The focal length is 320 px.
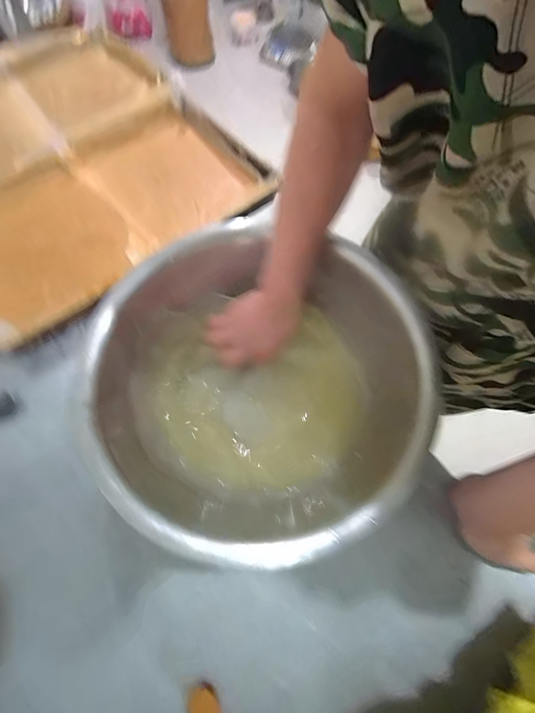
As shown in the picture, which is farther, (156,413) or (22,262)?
(22,262)

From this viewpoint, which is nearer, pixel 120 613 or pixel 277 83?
pixel 120 613

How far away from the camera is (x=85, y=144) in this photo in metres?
0.70

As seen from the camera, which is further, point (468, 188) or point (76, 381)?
point (76, 381)

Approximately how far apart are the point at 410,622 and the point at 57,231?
84.7cm

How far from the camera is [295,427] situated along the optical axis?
1.586ft

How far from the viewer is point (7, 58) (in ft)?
2.60

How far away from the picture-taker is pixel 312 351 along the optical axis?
21.48 inches

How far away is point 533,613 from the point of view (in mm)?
386

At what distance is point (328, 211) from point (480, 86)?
0.23 m

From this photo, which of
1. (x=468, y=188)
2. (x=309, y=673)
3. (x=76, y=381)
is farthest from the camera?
(x=76, y=381)

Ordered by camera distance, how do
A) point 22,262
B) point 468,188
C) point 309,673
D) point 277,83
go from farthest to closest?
point 277,83
point 22,262
point 309,673
point 468,188

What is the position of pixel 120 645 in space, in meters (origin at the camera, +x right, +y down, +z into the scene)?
(-0.172, 0.338, 0.373)

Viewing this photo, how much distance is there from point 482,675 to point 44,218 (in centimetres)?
98.0

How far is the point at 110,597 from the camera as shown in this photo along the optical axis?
0.39 m

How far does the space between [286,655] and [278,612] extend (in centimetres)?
4.1

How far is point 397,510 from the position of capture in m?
0.31

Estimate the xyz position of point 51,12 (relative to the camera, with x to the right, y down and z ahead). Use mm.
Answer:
(-1063, -1688, 1564)

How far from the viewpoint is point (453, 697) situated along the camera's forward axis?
0.36 m

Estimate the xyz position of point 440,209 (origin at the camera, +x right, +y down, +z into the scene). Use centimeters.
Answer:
(14.7, -12.6, 27.2)

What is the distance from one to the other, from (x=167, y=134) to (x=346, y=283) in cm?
56.1

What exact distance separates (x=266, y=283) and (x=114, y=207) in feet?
1.42

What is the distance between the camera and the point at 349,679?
36.7 centimetres
